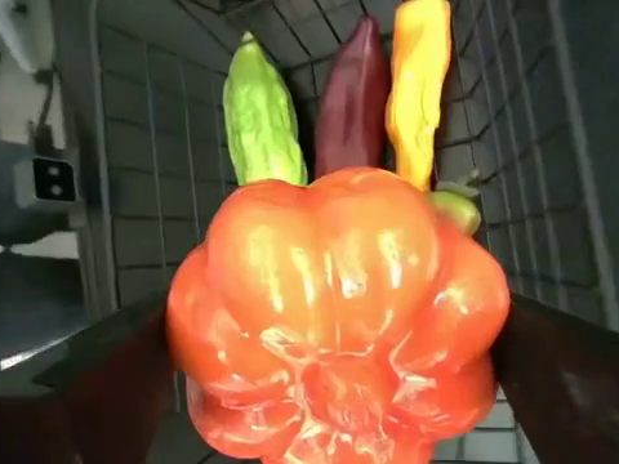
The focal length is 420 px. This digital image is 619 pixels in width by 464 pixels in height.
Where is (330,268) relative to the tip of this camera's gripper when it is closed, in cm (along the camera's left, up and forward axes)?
(0.3, 1.2, -3.1)

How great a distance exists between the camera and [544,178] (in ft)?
0.85

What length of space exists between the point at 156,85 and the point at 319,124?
196 millimetres

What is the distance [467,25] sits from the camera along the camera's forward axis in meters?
0.28

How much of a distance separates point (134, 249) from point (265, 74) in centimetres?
21.1

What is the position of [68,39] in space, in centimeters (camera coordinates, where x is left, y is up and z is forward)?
(25.8, 20.6, 43.7)

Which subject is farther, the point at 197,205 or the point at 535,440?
the point at 197,205

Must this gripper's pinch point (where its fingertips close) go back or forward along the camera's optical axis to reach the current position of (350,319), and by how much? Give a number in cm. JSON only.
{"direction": "back", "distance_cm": 3.0}

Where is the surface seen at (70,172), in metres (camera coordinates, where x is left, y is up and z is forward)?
(0.241, 0.060, 0.411)

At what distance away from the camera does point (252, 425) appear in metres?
0.09

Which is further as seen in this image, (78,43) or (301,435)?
(78,43)

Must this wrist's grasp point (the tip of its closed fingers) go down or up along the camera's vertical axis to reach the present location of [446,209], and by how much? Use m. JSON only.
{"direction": "up", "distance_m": 0.032}

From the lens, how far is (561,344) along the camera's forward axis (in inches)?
3.05

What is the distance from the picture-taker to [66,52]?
0.44 metres

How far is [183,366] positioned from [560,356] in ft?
0.24

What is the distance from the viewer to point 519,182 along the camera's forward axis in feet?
0.87

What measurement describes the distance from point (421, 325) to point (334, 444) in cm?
3.2

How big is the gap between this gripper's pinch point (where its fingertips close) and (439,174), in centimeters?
19.8

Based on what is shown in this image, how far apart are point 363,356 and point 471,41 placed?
0.866 ft

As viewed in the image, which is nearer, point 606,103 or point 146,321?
point 146,321

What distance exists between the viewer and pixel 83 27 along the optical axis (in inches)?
16.89

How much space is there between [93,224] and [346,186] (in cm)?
39.8

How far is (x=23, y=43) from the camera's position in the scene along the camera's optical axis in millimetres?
1715

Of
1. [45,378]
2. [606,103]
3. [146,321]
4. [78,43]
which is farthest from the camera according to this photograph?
[78,43]

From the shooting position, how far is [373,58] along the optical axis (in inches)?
10.36

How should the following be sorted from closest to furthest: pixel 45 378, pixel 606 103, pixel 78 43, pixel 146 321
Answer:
pixel 45 378 < pixel 146 321 < pixel 606 103 < pixel 78 43

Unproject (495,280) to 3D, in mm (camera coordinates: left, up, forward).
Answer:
(-38, -10, 86)
